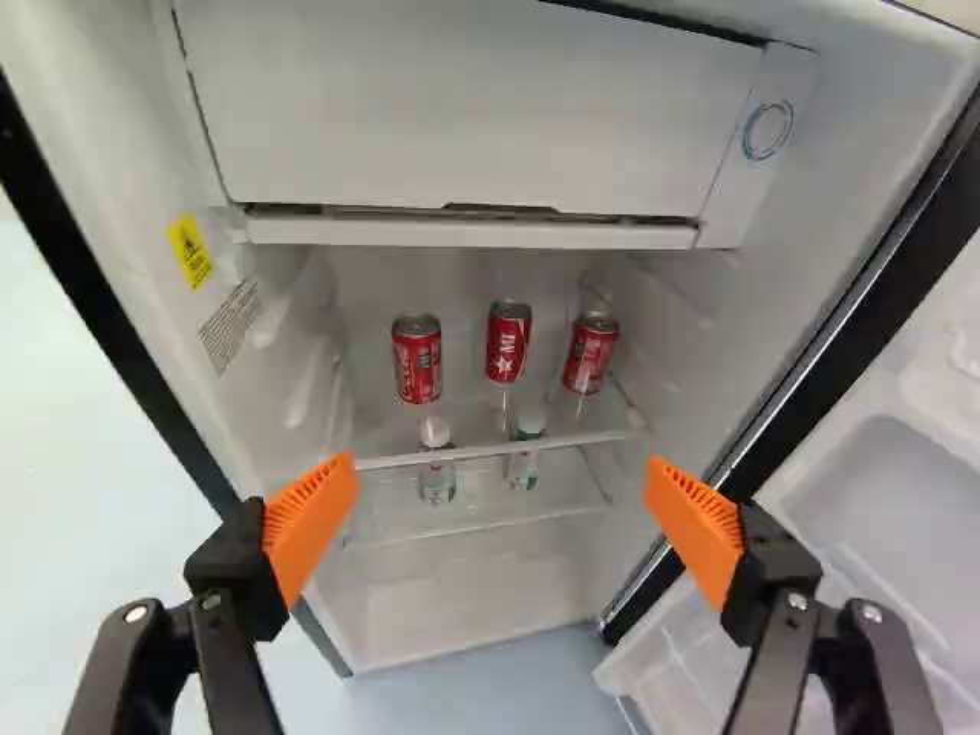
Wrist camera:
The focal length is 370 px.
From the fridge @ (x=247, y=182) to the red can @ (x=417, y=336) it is 8.5 inches.
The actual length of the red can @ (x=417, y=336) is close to 4.4 inches.
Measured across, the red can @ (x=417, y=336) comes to 2.1 inches.
